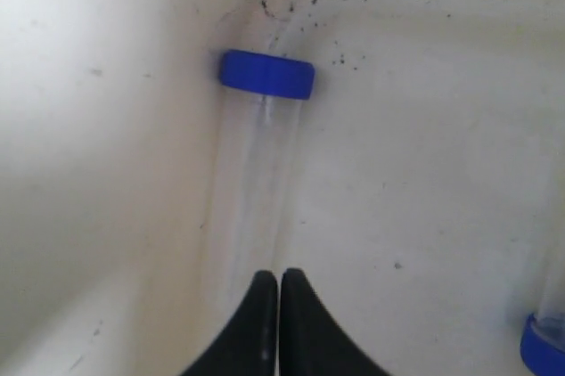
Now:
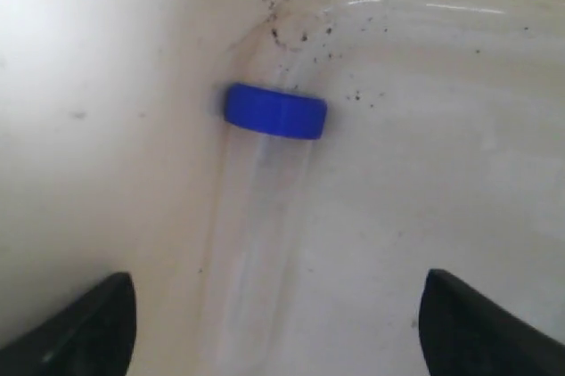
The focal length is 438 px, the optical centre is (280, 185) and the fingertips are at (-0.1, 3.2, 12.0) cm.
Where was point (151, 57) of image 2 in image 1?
[155, 22]
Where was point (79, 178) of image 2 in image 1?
[98, 130]
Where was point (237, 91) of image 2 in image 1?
[232, 56]
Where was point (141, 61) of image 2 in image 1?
[146, 24]
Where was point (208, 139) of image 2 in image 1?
[206, 101]
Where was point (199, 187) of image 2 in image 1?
[199, 144]
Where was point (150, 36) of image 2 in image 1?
[153, 2]
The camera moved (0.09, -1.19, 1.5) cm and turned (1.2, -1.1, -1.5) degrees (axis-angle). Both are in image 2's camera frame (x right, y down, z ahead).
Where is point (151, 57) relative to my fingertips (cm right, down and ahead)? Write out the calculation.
In image 1: (155, 22)
Lens distortion: small
Without the rotation = (155, 22) rotated by (-1.2, 1.1, 1.5) degrees = (169, 30)
Disparity in y = 30 − 57 = -27 px
Pixels from centre = 30 − 185 = -155 px
Depth = (focal length × move down − pixels from centre × move ahead) ÷ disparity = (438 × (-1.19) − (-155) × 1.5) ÷ (-27) = (-521.22 − (-232.5)) ÷ (-27) = -288.72 ÷ (-27) = 10.7 cm
Right of the camera = (x − centre x) × depth ÷ focal length = (151 − 280) × 10.7 ÷ 438 = -3.2 cm
Down from the camera = (y − centre y) × depth ÷ focal length = (57 − 185) × 10.7 ÷ 438 = -3.1 cm
Offset = (right, down, depth) − fingertips = (-3.2, -3.1, 10.7) − (-0.1, 3.2, 12.0) = (-3.1, -6.3, -1.3) cm
Between the fingers? no
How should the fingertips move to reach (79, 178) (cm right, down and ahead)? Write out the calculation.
In image 1: (98, 130)
Lens distortion: small
Without the rotation = (98, 130) rotated by (-1.2, 1.1, 1.5) degrees = (110, 135)
Disparity in y = 135 − 178 = -43 px
Pixels from centre = 135 − 185 = -50 px
Depth = (focal length × move down − pixels from centre × move ahead) ÷ disparity = (438 × (-1.19) − (-50) × 1.5) ÷ (-43) = (-521.22 − (-75)) ÷ (-43) = -446.22 ÷ (-43) = 10.4 cm
Right of the camera = (x − centre x) × depth ÷ focal length = (79 − 280) × 10.4 ÷ 438 = -4.8 cm
Down from the camera = (y − centre y) × depth ÷ focal length = (178 − 185) × 10.4 ÷ 438 = -0.2 cm
Offset = (right, down, depth) − fingertips = (-4.8, -0.2, 10.4) − (-0.1, 3.2, 12.0) = (-4.7, -3.4, -1.6) cm
Between the fingers? no
